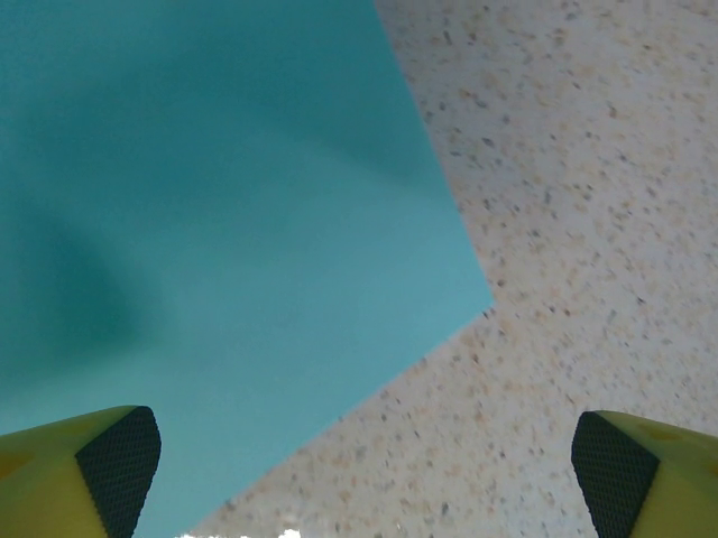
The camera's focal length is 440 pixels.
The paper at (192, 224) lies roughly 66 millimetres from the fingertips.
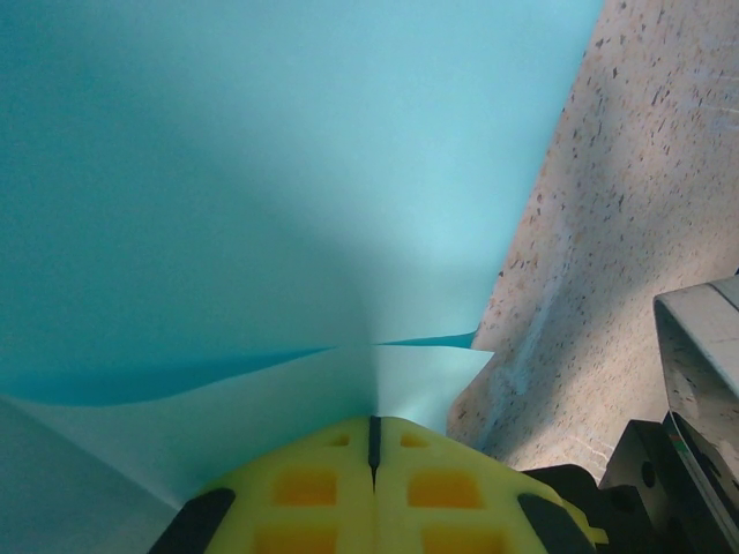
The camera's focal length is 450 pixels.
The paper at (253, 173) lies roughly 62 millimetres from the fingertips.
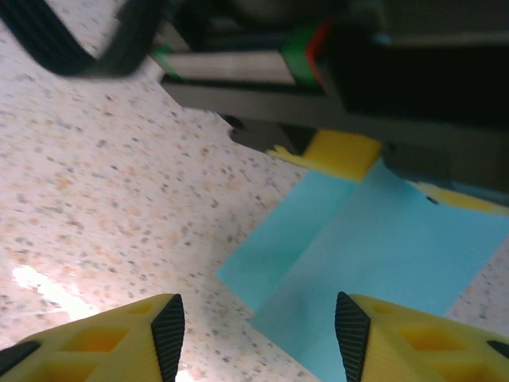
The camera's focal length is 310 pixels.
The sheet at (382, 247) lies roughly 77 millimetres from the fingertips.
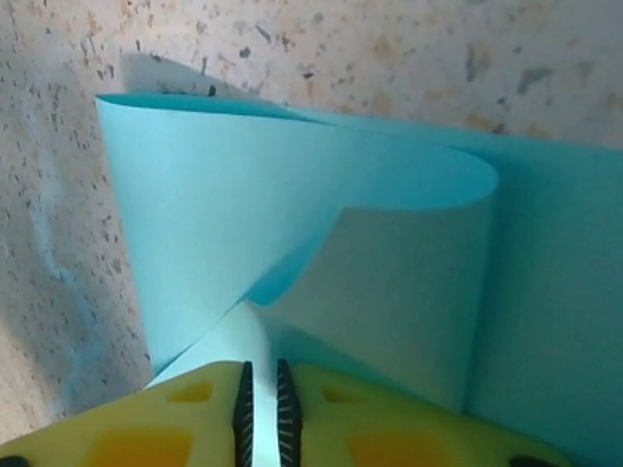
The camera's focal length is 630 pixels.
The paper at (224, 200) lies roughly 29 millimetres from the fingertips.
